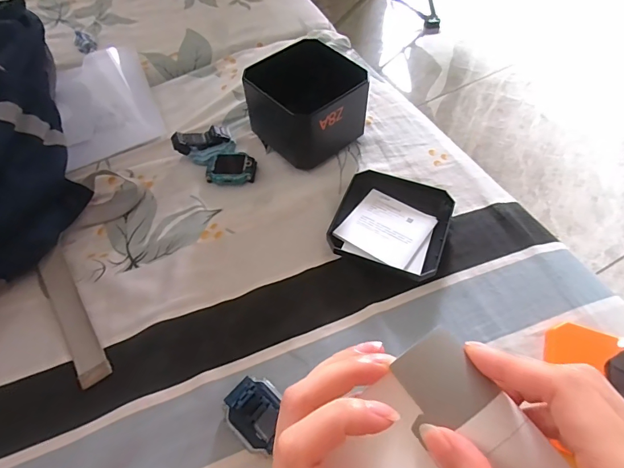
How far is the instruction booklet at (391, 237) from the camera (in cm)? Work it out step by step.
Endpoints: (333, 230), (424, 261)
Physical size ~ 9.4 cm
Apparent size = sqrt((424 - 333)**2 + (261 - 230)**2) = 96 px
Focal length ~ 400 px
Depth = focal length * physical size / apparent size = 400 * 9.4 / 96 = 39.2 cm
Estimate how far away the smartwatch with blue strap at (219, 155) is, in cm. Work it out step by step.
Endpoints: (171, 136), (253, 181)
Physical size ~ 10.6 cm
Apparent size = sqrt((253 - 171)**2 + (181 - 136)**2) = 94 px
Depth = focal length * physical size / apparent size = 400 * 10.6 / 94 = 45.1 cm
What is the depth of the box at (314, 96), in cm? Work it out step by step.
Endpoints: (305, 38), (305, 170)
Physical size ~ 14.8 cm
Apparent size = 170 - 38 = 132 px
Depth = focal length * physical size / apparent size = 400 * 14.8 / 132 = 44.8 cm
